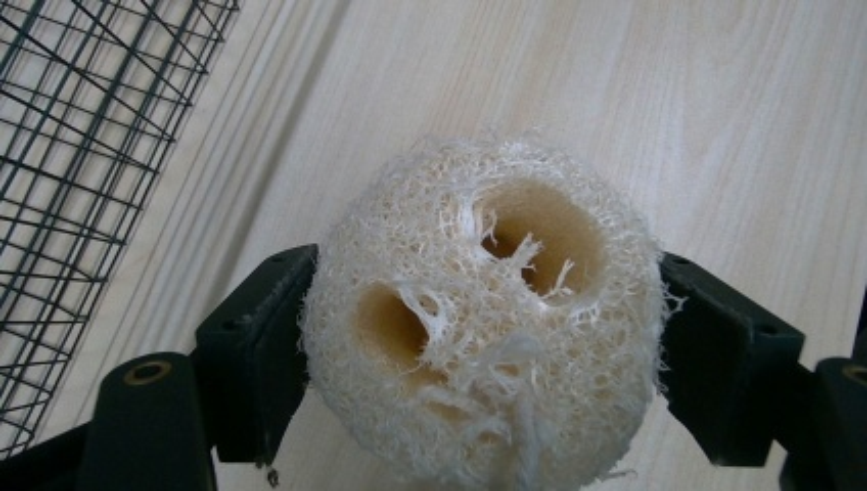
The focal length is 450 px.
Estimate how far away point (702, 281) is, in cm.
8.0
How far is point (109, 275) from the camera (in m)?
0.15
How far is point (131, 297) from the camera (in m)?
0.15
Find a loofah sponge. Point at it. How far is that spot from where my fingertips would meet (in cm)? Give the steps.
Where the fingertips would meet: at (471, 275), depth ≈ 11.4 cm
Loofah sponge: at (483, 322), depth ≈ 6.8 cm
Ahead = object depth - fingertip depth = 6.8 - 11.4 = -4.6 cm
Right of the fingertips ≈ -0.2 cm
Down from the fingertips ≈ 0.4 cm
Total distance = √(ahead² + right² + down²) = √((-4.6)² + (-0.2)² + 0.4²) = 4.6 cm
